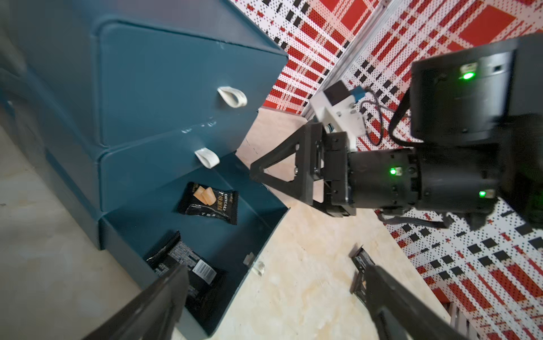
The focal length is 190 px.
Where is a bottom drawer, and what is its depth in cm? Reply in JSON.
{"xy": [136, 227], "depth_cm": 23.1}
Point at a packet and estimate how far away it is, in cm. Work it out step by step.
Pixel: (223, 209)
Opposite edges: (182, 196), (237, 208)
Apparent span = sqrt((237 - 182)**2 + (208 - 196)**2) = 56 px
Actual span ~ 8.2 cm
Depth = focal length * actual span / apparent span = 190 * 8.2 / 56 = 27.8 cm
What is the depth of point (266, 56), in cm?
18.7
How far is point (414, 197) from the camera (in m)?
0.162
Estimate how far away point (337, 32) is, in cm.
61.6
